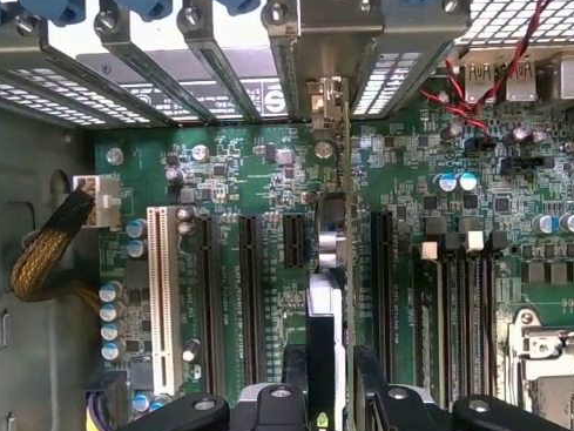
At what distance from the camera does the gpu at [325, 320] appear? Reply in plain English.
I'd estimate 14.5 cm.
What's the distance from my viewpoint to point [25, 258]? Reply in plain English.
Its depth is about 15.6 cm.
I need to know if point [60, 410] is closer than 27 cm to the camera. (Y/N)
Y.
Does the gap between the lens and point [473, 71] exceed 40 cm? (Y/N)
N.
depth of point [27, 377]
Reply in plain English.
Approximately 18.0 cm.
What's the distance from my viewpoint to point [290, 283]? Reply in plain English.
21.9 cm, roughly.
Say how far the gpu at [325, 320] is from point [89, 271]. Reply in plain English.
~12.7 cm
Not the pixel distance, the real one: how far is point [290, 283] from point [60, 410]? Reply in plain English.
They're about 11.4 cm apart.
